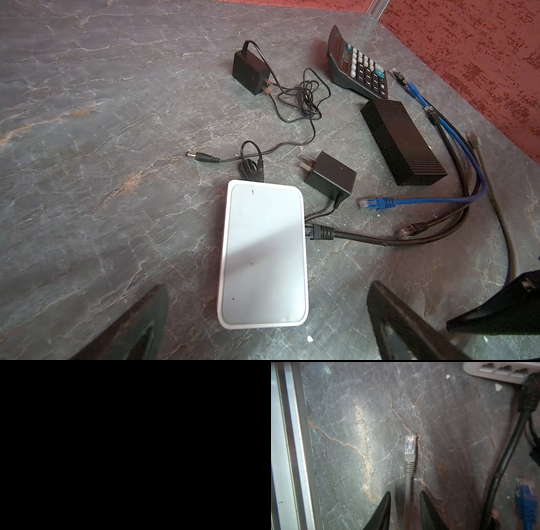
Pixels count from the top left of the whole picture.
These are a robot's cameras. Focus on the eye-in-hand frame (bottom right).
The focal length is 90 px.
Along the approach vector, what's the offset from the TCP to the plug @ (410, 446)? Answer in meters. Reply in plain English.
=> Only counting the approach direction, the plug @ (410, 446) is forward of the fingertip plane by 0.029 meters.
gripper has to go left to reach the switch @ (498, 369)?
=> No.
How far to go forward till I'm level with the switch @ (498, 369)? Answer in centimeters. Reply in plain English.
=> The along-axis distance from the fingertips to the switch @ (498, 369) works out to 5.8 centimeters.
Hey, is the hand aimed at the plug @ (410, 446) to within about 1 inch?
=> No.
